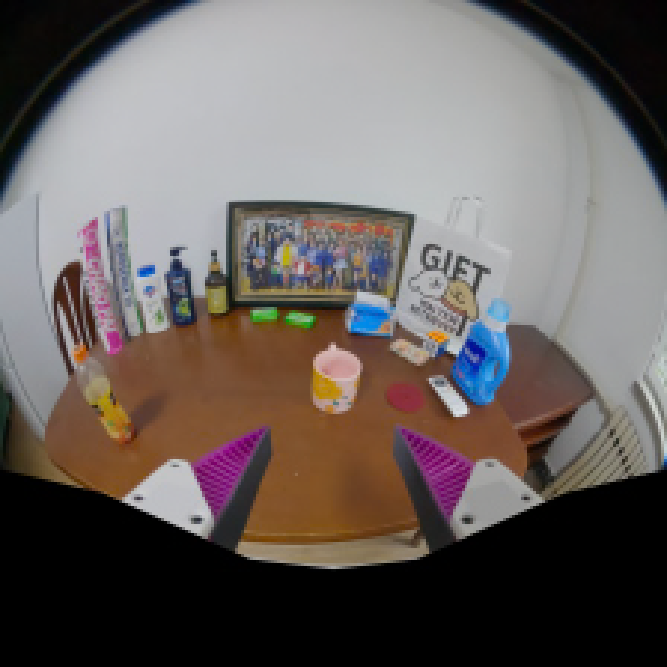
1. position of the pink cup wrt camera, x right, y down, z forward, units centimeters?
(-1.3, 6.9, 54.9)
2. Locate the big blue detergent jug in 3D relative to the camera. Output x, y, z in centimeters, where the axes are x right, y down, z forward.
(34.4, 8.4, 54.3)
